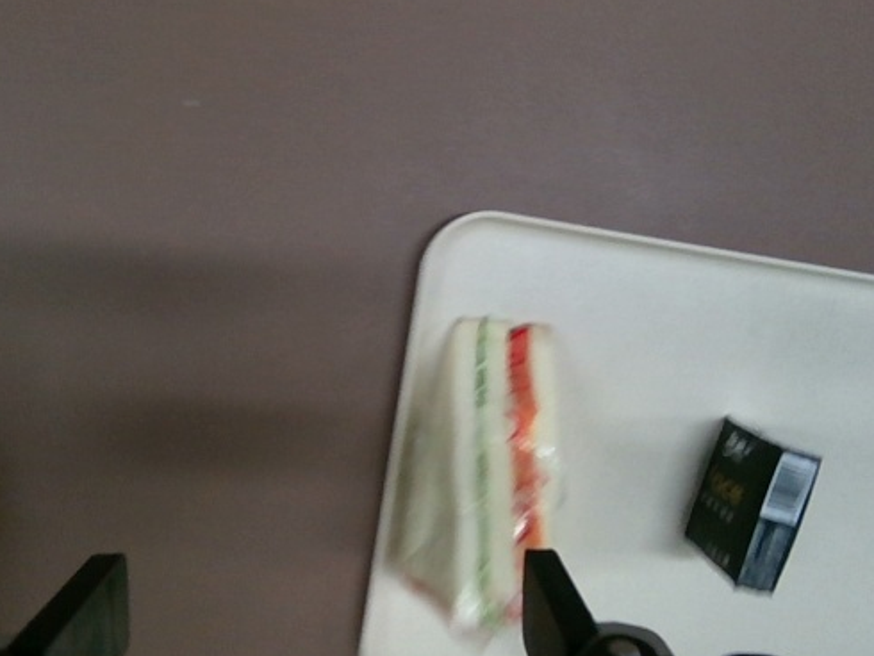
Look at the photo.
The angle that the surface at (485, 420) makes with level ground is 47 deg.
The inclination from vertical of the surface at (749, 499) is 3 deg.
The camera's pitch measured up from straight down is 11 deg.
